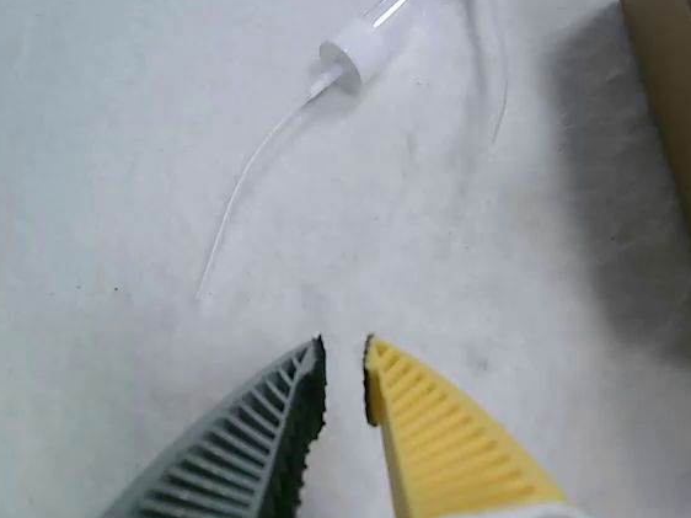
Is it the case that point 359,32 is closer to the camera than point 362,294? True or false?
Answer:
false
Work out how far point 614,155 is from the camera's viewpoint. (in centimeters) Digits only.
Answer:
19.5
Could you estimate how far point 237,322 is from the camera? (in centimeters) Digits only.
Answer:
20.2
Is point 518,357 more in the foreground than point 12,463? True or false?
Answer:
true
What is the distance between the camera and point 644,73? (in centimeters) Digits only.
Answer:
20.2
